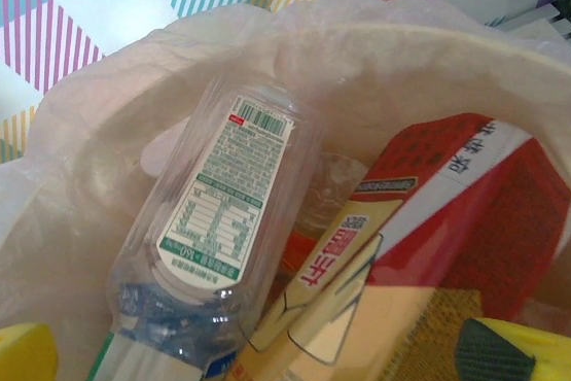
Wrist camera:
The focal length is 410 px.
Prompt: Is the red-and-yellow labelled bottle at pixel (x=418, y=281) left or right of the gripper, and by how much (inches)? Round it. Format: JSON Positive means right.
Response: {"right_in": 2}

